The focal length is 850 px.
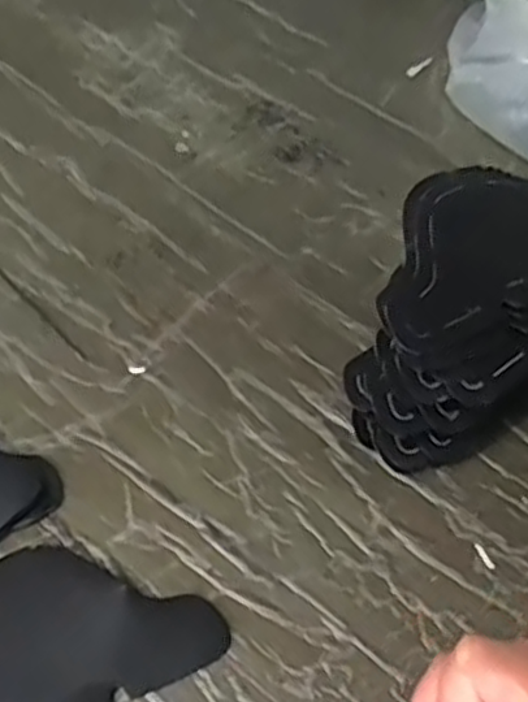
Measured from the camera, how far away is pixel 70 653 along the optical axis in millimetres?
365

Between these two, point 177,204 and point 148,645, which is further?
point 177,204

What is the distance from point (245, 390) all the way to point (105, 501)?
0.305 ft

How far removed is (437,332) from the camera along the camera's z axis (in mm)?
383

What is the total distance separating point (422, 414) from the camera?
40.3 cm

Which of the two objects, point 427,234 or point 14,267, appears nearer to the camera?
point 427,234

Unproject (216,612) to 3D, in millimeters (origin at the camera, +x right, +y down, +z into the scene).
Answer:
(-21, 118, 382)

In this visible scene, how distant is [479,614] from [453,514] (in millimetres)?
49

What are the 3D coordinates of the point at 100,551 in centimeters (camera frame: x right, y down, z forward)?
(-7.6, 9.4, 39.5)

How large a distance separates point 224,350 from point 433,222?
0.424 feet

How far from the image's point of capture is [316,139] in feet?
1.843

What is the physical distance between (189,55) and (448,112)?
0.182 metres

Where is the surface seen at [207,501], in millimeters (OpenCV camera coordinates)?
(-28, 73, 412)

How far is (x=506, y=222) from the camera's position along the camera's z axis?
0.412m

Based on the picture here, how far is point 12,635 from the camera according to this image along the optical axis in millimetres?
370

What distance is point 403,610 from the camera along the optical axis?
386 mm

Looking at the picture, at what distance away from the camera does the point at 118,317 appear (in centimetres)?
47.2

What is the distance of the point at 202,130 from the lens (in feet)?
1.828

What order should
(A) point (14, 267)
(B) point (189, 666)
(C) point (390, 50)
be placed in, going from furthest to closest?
(C) point (390, 50) → (A) point (14, 267) → (B) point (189, 666)

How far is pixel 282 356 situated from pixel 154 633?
0.533 feet

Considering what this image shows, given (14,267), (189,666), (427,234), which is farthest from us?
(14,267)

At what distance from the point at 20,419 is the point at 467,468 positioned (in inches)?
8.97

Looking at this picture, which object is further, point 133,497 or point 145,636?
point 133,497
